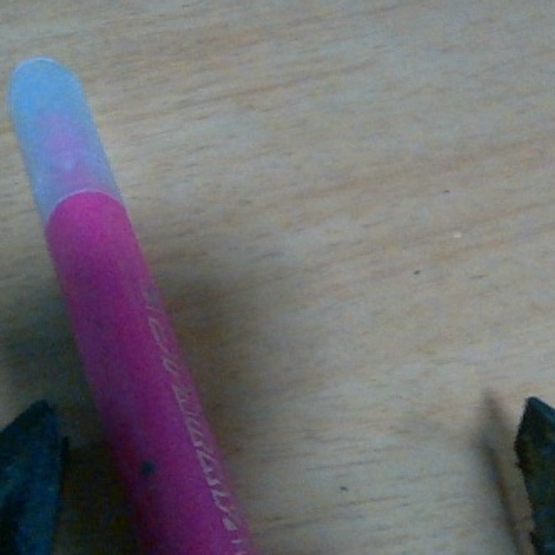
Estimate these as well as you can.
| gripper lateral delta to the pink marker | 2 centimeters to the left. |
